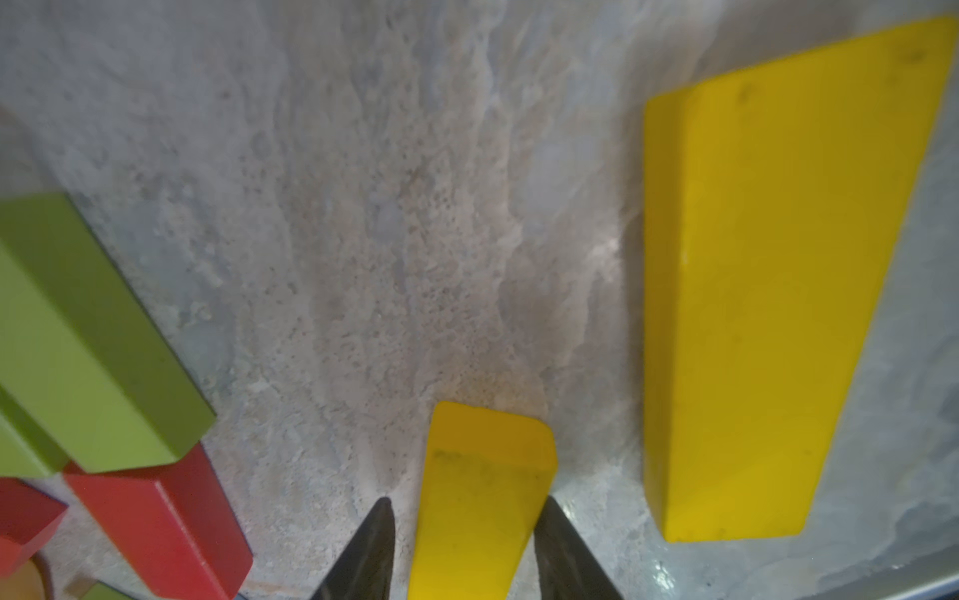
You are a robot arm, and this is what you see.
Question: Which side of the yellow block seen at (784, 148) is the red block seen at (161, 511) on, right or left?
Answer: left

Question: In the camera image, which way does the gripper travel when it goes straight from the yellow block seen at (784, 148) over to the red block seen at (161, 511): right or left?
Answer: left

